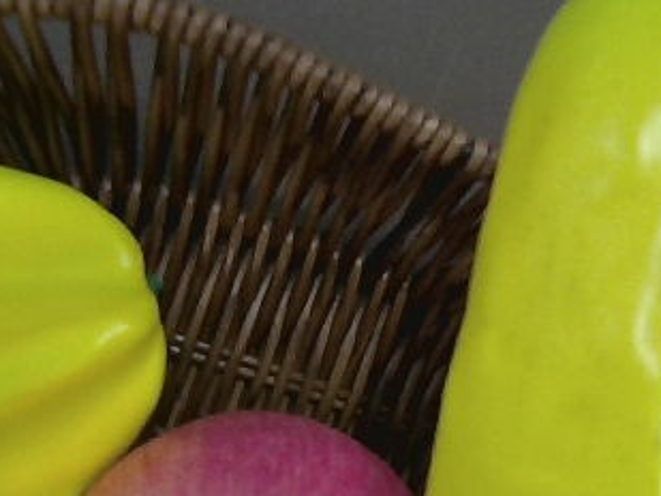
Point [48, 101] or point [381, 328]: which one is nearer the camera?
point [48, 101]
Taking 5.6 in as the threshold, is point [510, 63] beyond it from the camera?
yes
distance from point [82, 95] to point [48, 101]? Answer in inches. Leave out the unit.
0.3
